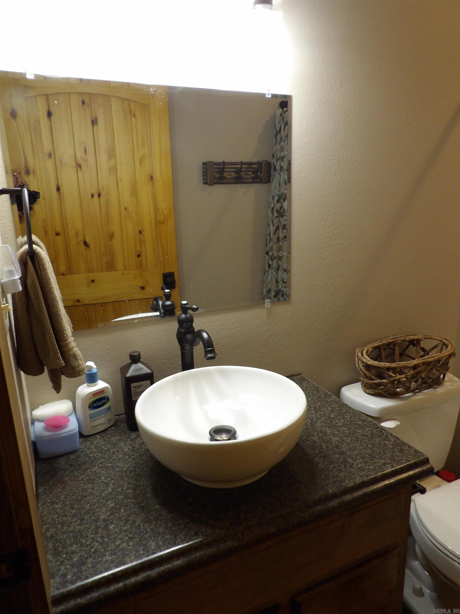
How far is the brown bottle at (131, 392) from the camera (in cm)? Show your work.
Opposite edges: (130, 352), (137, 430)
Actual size ≈ 21.5 cm
Size in pixels = √((137 - 130)² + (430 - 352)²) = 78 px
Focal length ≈ 430 px
Distance = focal length · actual size / size in pixels = 430 · 21.5 / 78 = 118.5 cm
